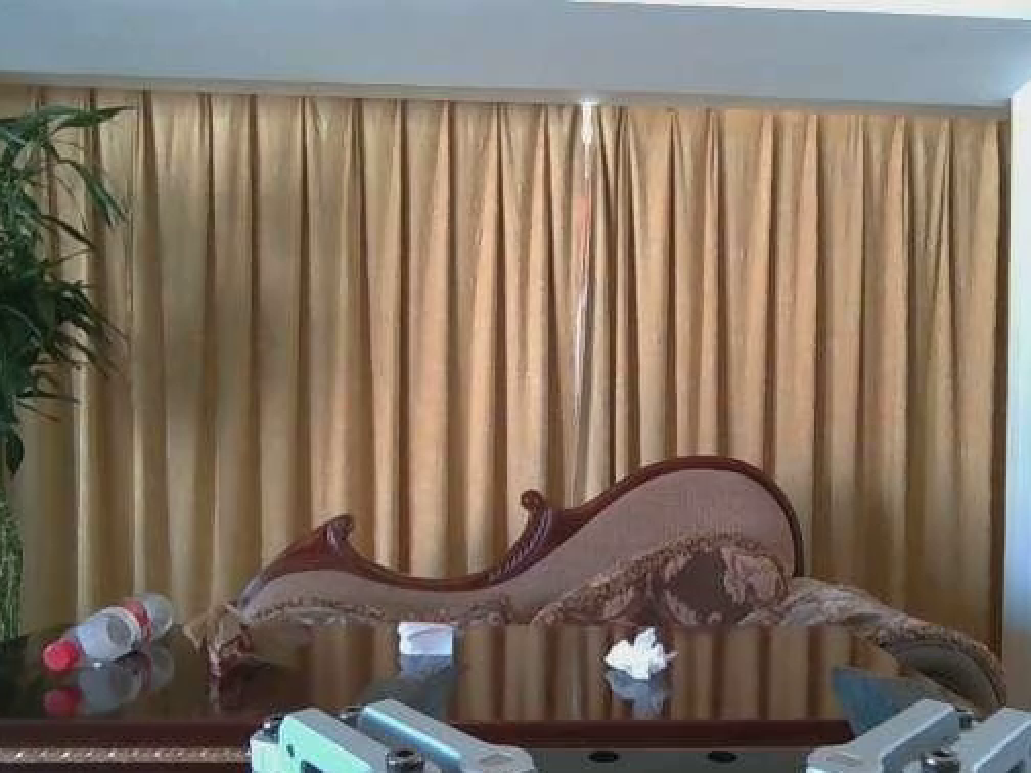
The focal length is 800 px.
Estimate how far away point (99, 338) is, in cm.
246.0
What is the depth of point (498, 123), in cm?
287.3
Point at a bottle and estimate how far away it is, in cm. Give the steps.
Position in the image: (107, 634)
Opposite edges: (48, 665), (135, 621)
Size in the image = sqrt((135 - 48)**2 + (665 - 621)**2) = 97 px
Actual size ~ 11.0 cm
Depth = focal length * actual size / size in the image = 800 * 11.0 / 97 = 90.7 cm
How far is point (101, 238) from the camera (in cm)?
279.5
